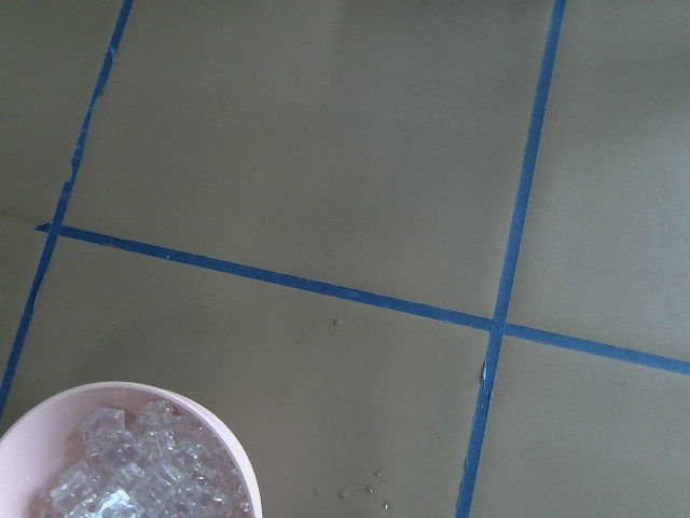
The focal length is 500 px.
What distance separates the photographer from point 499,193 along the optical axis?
0.425 m

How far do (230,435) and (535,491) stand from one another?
0.238 meters

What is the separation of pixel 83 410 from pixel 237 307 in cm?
13.8

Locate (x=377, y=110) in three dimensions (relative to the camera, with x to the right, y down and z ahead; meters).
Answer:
(0.028, -0.131, 0.447)

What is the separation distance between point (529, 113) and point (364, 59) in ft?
0.507

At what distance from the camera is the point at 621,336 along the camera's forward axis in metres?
0.398

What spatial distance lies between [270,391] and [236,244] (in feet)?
0.426

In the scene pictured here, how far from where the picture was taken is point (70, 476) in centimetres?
38.2

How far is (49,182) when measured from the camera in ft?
1.531

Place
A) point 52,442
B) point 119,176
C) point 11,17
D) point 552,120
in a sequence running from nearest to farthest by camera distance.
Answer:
point 52,442
point 552,120
point 119,176
point 11,17

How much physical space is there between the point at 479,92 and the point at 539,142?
69mm

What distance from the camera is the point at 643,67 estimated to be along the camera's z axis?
0.429 m

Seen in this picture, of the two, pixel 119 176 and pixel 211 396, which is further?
pixel 119 176

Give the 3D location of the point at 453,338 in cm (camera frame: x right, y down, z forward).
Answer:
(8.8, 6.7, 41.0)

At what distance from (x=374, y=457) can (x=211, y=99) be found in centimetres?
34.7

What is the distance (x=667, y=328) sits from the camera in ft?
1.298

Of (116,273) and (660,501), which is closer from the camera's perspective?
(660,501)

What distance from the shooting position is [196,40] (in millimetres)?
475

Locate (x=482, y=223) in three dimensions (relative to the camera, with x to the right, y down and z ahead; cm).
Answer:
(11.5, -2.8, 42.2)

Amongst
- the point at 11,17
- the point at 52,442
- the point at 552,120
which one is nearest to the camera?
the point at 52,442

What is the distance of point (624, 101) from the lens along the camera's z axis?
0.426 metres

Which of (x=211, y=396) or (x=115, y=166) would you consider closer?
(x=211, y=396)

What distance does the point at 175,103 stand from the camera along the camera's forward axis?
46.7 centimetres
